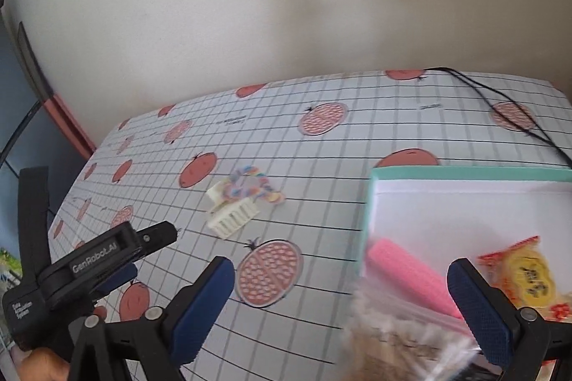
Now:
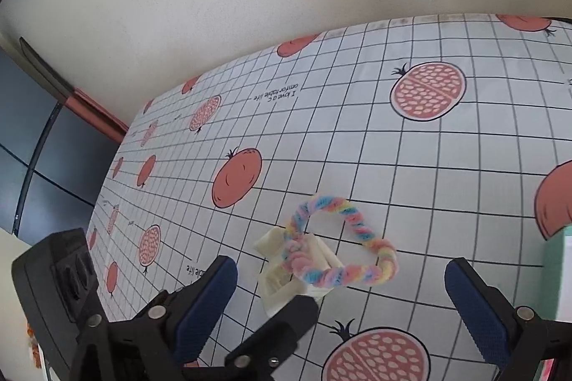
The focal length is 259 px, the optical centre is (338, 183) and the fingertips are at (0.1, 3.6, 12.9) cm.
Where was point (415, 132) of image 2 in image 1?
[308, 141]
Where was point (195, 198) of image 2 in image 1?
[165, 184]
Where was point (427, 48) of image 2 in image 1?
[330, 94]
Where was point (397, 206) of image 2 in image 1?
[290, 177]
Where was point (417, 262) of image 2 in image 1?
[296, 203]
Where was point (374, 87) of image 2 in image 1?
[291, 118]
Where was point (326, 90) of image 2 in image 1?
[263, 120]
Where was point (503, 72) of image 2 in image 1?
[373, 106]
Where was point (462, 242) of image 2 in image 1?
[324, 192]
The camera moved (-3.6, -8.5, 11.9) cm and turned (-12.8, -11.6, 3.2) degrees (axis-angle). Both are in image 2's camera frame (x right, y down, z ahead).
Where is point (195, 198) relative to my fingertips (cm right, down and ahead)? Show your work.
Same point in image 1: (165, 184)
Lens distortion: significant, but it mostly cancels in the depth
With the camera's turn undone = (165, 184) rotated by (12.8, 11.6, -3.2) degrees = (229, 136)
Shift in y = 136 − 198 = -62 px
Pixels from centre = 136 − 183 = -47 px
Depth = (focal length × move down − pixels from centre × move ahead) / shift = (259 × (-8.5) − (-47) × 11.9) / (-62) = (-2201.5 − (-559.3)) / (-62) = -1642.2 / (-62) = 26.5 cm
Right of the camera ≈ -16.4 cm
Down from the camera ≈ 1.6 cm
From the fingertips = (right, down, depth) − fingertips = (-16.4, 1.6, 26.5) − (0.1, 3.6, 12.9) = (-16.5, -2.0, 13.6) cm
Between the fingers? no
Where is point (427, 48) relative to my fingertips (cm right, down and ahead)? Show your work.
Same point in image 1: (330, 94)
Lens distortion: too large to triangulate
Depth ≈ 21.5 cm
Right of the camera ≈ 8.6 cm
Down from the camera ≈ -13.1 cm
From the fingertips = (right, down, depth) − fingertips = (8.6, -13.1, 21.5) − (0.1, 3.6, 12.9) = (8.5, -16.7, 8.6) cm
Between the fingers? no
